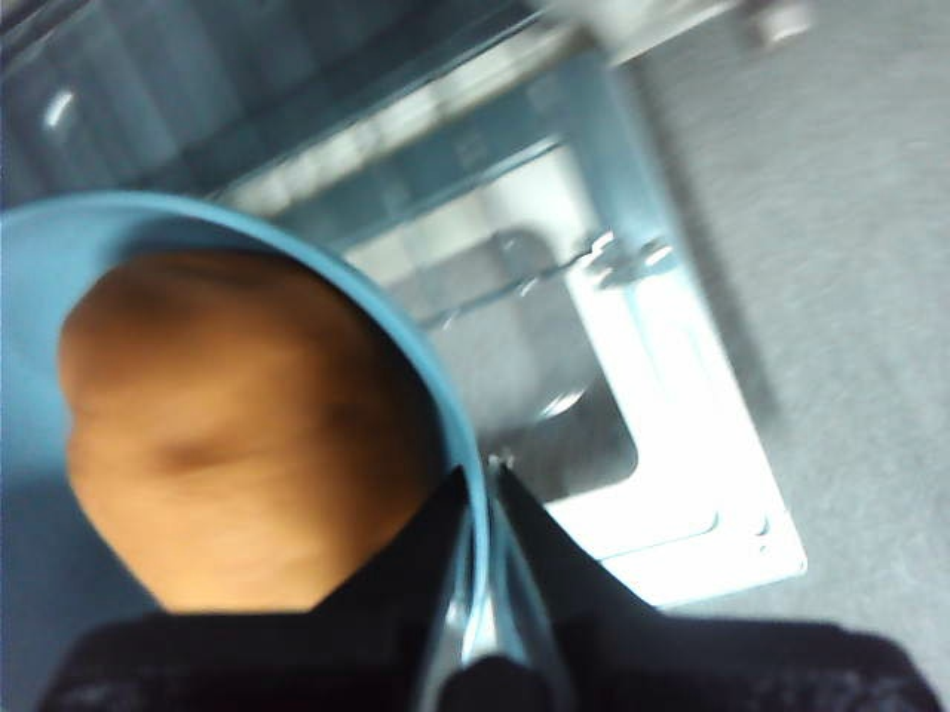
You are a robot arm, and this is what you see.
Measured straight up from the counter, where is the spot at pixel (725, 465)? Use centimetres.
4.6
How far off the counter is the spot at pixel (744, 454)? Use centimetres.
4.6
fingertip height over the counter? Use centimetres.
12.3
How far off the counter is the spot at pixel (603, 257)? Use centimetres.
4.0
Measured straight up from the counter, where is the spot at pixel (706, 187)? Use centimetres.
0.0
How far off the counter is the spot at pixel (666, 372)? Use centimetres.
4.3
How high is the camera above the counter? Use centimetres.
24.0
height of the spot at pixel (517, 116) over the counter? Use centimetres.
3.5
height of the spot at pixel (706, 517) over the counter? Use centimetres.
4.6
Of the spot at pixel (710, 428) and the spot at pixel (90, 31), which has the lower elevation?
spot at pixel (90, 31)
